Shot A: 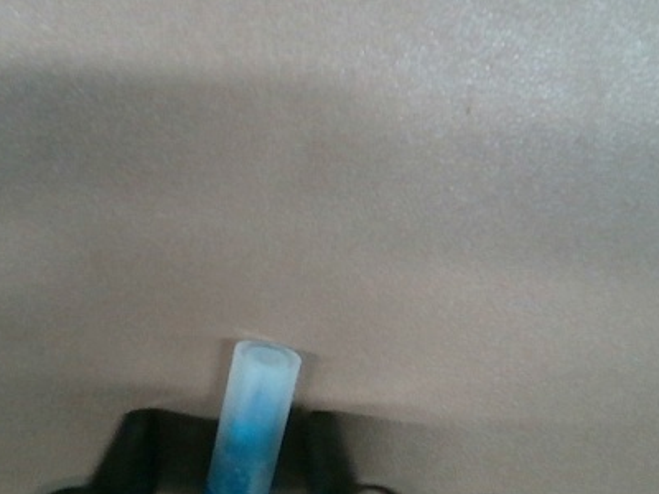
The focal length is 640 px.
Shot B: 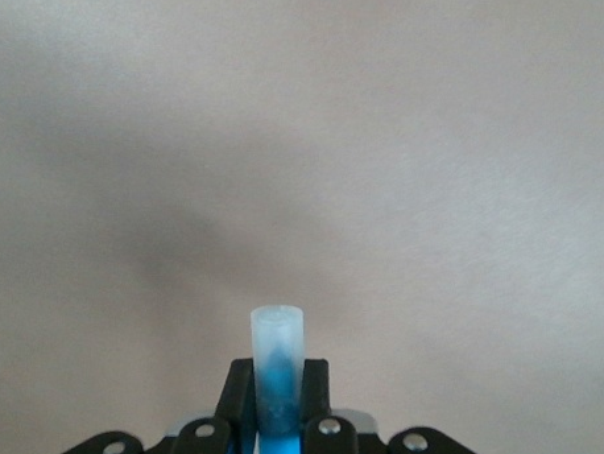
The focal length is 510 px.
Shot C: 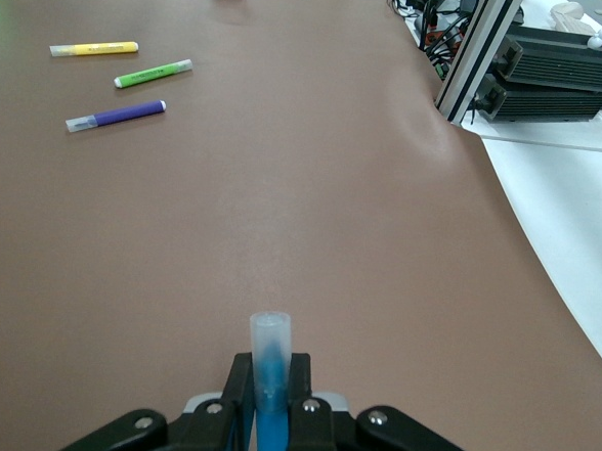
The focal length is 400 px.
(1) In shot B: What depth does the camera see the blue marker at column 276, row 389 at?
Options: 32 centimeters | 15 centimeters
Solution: 15 centimeters
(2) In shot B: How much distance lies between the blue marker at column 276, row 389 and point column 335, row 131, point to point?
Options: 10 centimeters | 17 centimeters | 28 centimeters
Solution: 17 centimeters
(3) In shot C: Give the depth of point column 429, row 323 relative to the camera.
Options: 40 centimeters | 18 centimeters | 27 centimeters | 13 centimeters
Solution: 40 centimeters
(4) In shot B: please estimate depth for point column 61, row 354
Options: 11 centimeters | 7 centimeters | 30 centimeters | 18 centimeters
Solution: 30 centimeters
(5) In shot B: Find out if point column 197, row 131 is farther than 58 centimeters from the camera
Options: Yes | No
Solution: No
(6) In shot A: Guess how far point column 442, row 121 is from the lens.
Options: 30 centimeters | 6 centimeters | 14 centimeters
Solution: 14 centimeters
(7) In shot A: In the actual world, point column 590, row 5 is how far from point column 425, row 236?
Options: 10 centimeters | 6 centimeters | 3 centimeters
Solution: 6 centimeters
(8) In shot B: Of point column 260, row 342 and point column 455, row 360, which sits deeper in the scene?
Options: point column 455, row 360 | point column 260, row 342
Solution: point column 455, row 360
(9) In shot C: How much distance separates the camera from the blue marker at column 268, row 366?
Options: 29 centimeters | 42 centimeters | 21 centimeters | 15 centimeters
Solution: 15 centimeters
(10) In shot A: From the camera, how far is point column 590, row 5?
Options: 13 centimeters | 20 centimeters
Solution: 13 centimeters
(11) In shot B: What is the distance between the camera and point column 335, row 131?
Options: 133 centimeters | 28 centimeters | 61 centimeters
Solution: 28 centimeters
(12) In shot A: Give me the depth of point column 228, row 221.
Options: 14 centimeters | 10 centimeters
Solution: 14 centimeters
